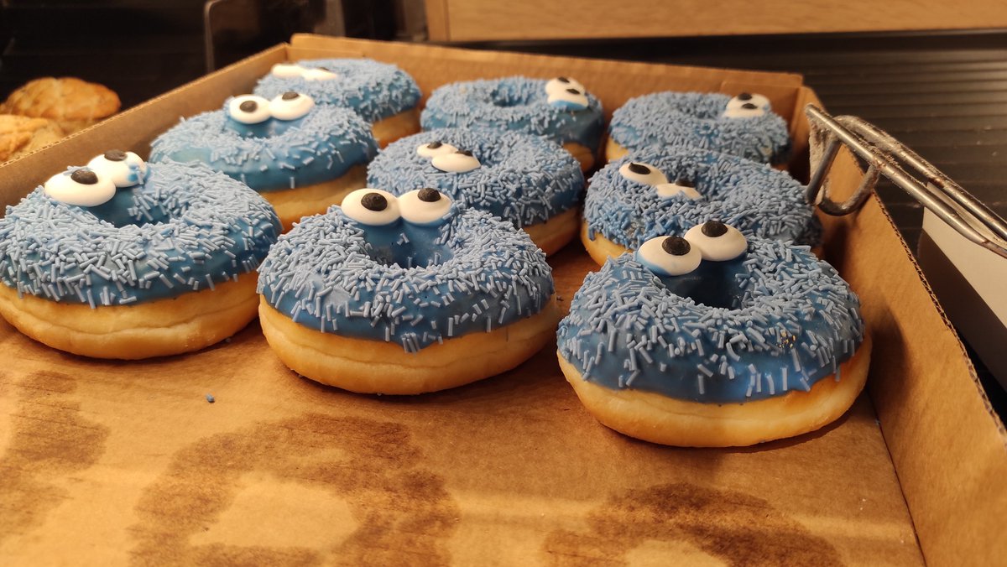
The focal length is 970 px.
Measured end to end, the candy eye at 669,256 is approximately 1.9 cm.
At full length, the white candy eye at 80,187 measures close to 2.3 cm.
The span of the donut at 714,340 from edge to edge is 8.3 cm.
Between the donut at 714,340 and the white candy eye at 80,187, the greater distance from the camera belongs to the white candy eye.
